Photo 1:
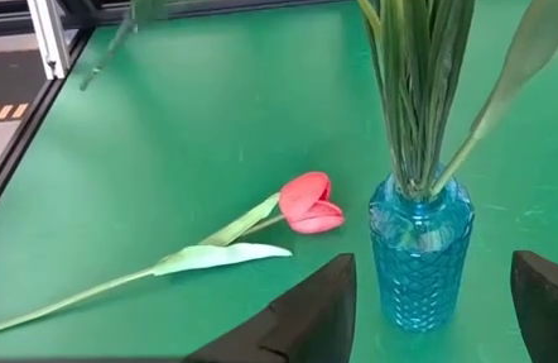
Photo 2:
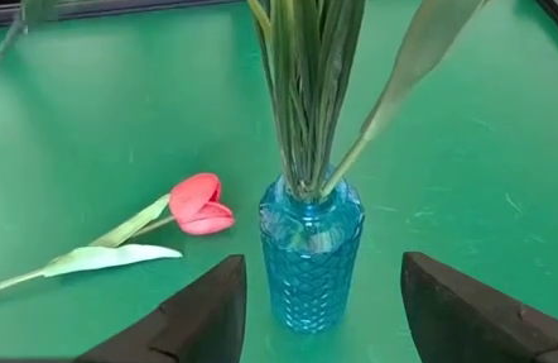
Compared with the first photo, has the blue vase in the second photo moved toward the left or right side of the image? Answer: Left
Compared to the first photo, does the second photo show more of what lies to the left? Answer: No
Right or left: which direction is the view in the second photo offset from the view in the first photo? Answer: Right
